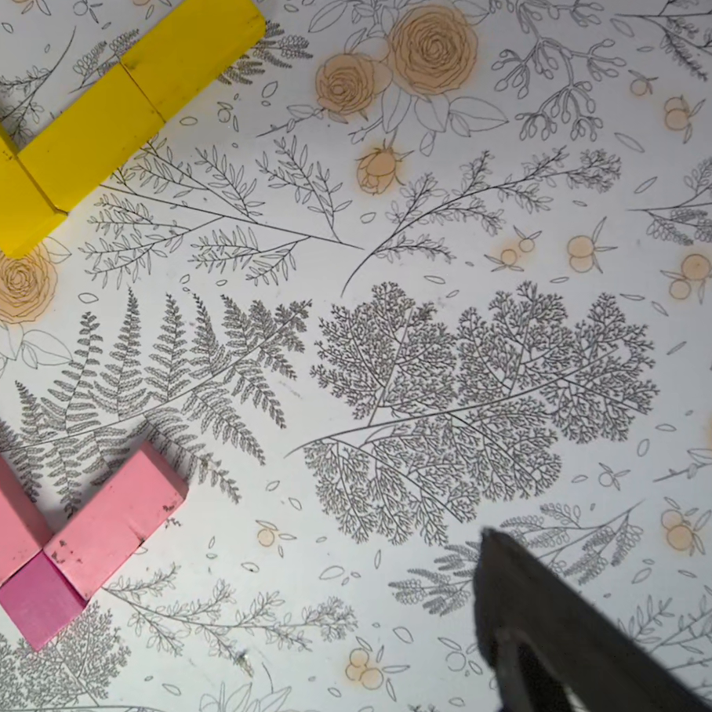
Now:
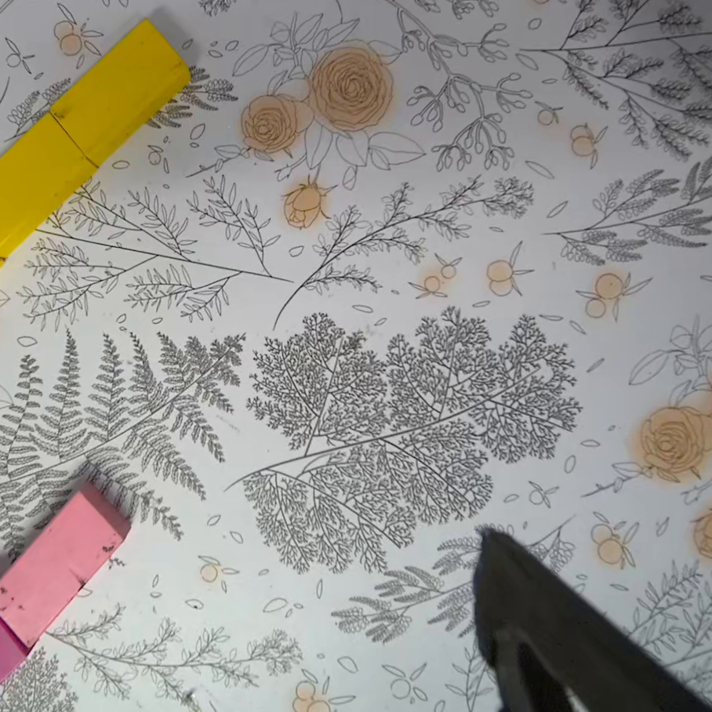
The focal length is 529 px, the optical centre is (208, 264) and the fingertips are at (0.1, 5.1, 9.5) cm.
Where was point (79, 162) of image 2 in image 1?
[149, 116]
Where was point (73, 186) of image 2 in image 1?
[140, 141]
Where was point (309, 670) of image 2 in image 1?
[363, 637]
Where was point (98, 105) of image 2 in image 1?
[170, 57]
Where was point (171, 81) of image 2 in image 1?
[246, 35]
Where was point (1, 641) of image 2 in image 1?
[59, 593]
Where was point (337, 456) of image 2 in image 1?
[401, 428]
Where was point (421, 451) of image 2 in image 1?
[488, 427]
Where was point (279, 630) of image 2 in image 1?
[335, 597]
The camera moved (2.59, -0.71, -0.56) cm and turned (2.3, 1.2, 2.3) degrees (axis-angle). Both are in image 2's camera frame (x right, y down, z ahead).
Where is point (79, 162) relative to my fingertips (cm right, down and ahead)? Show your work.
Same point in image 1: (149, 116)
Lens distortion: small
With the camera's turn undone = (149, 116) rotated by (-2.3, -1.2, -2.3) degrees = (133, 141)
Shift in x = 133 - 79 = 54 px
Pixels from centre = 133 - 208 = -75 px
Depth = (focal length * move right - pixels from centre * move ahead) / shift = (529 * 2.59 - (-75) * (-0.56)) / 54 = (1370.11 - 42) / 54 = 1328.11 / 54 = 24.6 cm
Right of the camera ~ -6.0 cm
Down from the camera ~ -4.4 cm
Offset = (right, down, depth) - fingertips = (-6.0, -4.4, 24.6) - (0.1, 5.1, 9.5) = (-6.1, -9.5, 15.1) cm
Between the fingers? no
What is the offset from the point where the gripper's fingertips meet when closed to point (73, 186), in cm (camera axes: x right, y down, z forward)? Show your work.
Same point in image 1: (140, 141)
Lens distortion: small
With the camera's turn undone = (140, 141) rotated by (-2.3, -1.2, -2.3) degrees = (125, 166)
Shift in x = 125 - 73 = 52 px
Pixels from centre = 125 - 208 = -83 px
Depth = (focal length * move right - pixels from centre * move ahead) / shift = (529 * 2.59 - (-83) * (-0.56)) / 52 = (1370.11 - 46.48) / 52 = 1323.63 / 52 = 25.5 cm
Right of the camera ~ -6.5 cm
Down from the camera ~ -3.5 cm
Offset = (right, down, depth) - fingertips = (-6.5, -3.5, 25.5) - (0.1, 5.1, 9.5) = (-6.6, -8.6, 16.0) cm
Between the fingers? no
